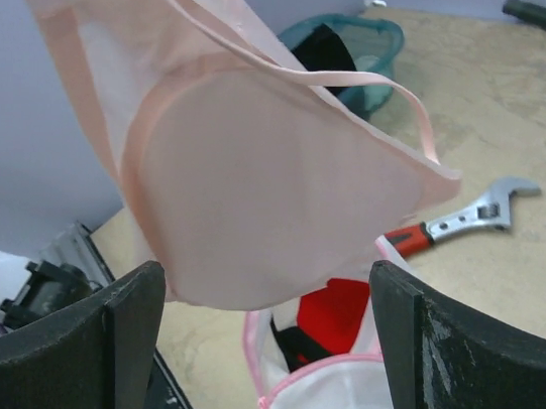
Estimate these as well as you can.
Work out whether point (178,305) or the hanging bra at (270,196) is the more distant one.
Point (178,305).
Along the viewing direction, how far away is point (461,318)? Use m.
0.092 meters.
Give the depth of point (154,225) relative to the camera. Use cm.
19.7 centimeters.
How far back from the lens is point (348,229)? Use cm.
21.8 centimeters.
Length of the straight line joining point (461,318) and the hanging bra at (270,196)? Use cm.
12.3 centimeters.
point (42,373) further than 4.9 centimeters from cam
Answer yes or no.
Yes.
